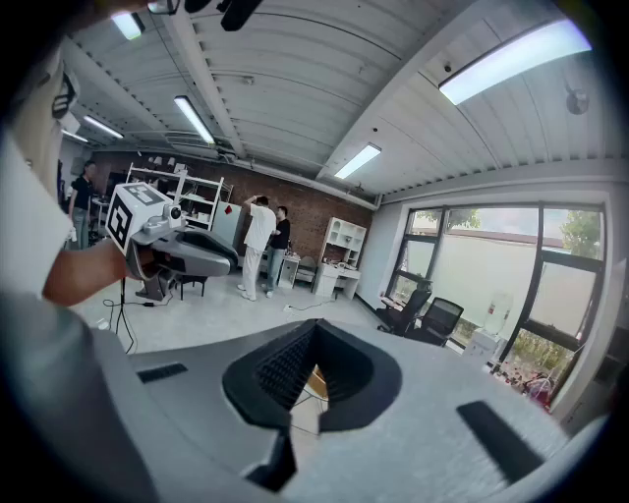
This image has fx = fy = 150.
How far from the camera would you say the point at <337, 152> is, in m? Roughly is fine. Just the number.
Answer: 2.1
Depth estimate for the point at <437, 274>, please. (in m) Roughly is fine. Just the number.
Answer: 2.2
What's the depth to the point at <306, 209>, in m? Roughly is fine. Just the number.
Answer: 3.8
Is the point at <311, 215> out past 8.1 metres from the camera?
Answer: Nope
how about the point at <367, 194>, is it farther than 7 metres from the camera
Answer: Nope
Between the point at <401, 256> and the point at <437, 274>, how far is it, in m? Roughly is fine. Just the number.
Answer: 1.0
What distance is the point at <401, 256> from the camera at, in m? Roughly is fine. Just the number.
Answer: 3.2
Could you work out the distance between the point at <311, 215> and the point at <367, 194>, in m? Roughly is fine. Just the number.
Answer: 1.8
